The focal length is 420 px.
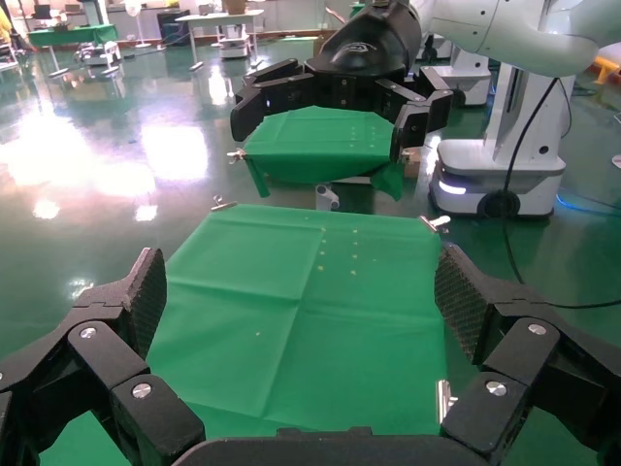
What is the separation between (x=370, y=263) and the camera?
99.3 centimetres

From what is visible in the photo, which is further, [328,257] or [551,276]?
[551,276]

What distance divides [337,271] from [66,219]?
2300mm

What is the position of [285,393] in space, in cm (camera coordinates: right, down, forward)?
(-4.1, 26.2, 68.2)

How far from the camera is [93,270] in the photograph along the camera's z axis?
218.5cm

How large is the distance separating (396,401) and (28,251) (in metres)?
2.377

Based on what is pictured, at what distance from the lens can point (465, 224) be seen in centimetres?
256.6

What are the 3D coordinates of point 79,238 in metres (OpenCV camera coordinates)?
(-1.389, 0.032, 2.414)

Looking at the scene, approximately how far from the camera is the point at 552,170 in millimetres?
2385

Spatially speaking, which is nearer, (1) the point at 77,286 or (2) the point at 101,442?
(2) the point at 101,442

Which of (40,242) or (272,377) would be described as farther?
(40,242)

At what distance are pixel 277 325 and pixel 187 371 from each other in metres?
0.192

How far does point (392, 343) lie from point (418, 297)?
0.144 m

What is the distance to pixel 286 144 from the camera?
5.641 ft

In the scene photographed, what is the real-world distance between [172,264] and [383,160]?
38.78 inches

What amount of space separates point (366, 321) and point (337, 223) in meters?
0.369

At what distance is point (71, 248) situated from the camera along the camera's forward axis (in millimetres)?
2336

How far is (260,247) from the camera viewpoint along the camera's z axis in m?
1.034

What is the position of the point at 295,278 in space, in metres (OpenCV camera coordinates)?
(-0.035, 0.101, 0.942)

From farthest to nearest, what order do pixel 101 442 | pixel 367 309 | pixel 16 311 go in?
1. pixel 16 311
2. pixel 367 309
3. pixel 101 442

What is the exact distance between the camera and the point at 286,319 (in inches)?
32.58

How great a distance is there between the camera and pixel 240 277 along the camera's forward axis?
3.049ft

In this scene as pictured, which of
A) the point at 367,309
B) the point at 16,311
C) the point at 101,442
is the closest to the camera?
the point at 101,442
